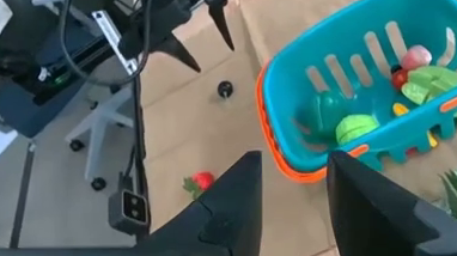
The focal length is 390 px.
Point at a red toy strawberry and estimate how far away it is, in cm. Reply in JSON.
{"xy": [200, 178], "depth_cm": 51.0}
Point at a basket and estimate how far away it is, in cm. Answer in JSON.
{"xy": [415, 13], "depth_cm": 43.6}
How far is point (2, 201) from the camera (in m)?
2.341
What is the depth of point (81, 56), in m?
0.888
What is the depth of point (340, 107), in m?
0.457
